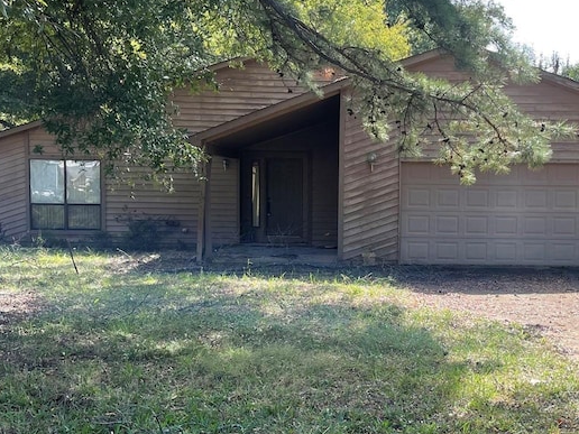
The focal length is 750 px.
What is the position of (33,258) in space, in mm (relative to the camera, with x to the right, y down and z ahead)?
(-4848, 823, 14813)

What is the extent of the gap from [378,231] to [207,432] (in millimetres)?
10593

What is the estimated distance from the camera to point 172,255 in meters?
16.3

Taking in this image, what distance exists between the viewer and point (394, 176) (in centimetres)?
1476

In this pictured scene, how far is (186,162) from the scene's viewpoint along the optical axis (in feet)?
27.8

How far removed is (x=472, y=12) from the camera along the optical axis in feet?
28.2

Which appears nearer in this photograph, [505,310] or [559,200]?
[505,310]

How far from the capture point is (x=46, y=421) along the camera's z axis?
15.4ft

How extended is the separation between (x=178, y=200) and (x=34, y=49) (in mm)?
9353

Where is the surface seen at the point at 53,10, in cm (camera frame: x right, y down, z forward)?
(-238, -209, 812)

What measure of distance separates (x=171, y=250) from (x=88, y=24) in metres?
9.81

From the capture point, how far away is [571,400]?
5235 millimetres

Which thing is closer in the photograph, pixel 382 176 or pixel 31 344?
pixel 31 344

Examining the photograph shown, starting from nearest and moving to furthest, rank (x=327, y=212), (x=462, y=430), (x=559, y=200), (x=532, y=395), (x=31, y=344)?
(x=462, y=430), (x=532, y=395), (x=31, y=344), (x=559, y=200), (x=327, y=212)

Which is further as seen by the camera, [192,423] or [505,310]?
[505,310]

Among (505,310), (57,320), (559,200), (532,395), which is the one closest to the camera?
(532,395)

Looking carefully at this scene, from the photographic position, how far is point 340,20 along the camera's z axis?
36.0ft

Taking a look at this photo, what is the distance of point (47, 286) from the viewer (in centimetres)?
1095

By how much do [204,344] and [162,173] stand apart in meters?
2.33

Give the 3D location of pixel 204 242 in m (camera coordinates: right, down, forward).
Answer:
(-1.65, 0.53, 15.06)

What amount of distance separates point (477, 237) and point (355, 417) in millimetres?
10587

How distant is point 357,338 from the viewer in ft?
24.3

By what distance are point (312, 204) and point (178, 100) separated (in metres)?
3.99
